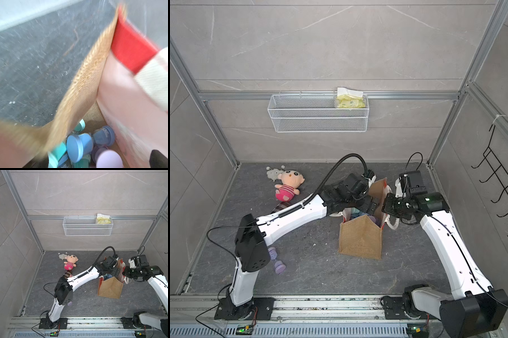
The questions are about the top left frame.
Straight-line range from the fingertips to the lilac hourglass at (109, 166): 0.100 m.
